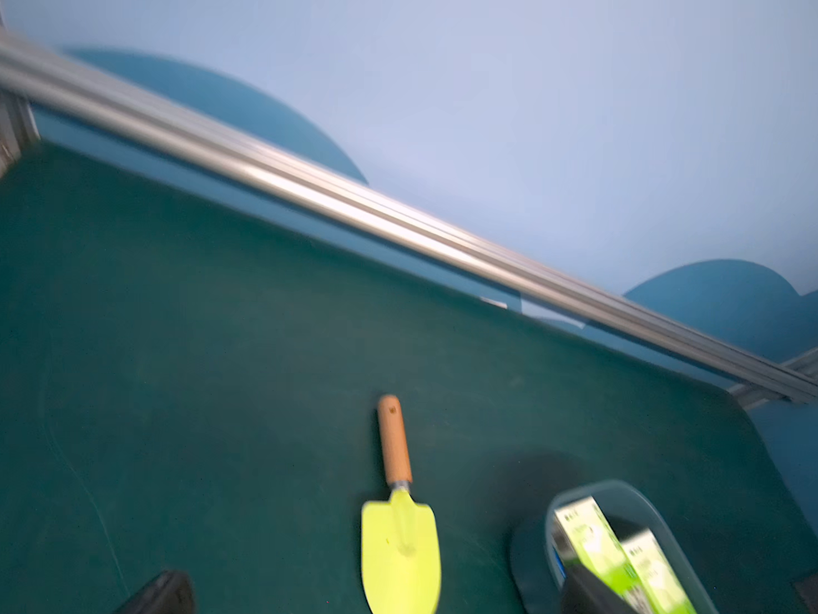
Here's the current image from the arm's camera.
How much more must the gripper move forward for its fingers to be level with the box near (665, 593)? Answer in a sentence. Counting only the direction the gripper points, the box near (665, 593) is ahead of the jaw tips by 0.136 m.
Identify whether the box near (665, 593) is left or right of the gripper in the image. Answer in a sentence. To center on the box near (665, 593), the arm must translate right.
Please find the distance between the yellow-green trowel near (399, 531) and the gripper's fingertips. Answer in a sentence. Distance from the claw tips to the yellow-green trowel near (399, 531) is estimated at 0.225 m.
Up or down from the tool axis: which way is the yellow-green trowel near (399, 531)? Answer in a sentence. In the end effector's frame, the vertical direction toward the yellow-green trowel near (399, 531) is down.
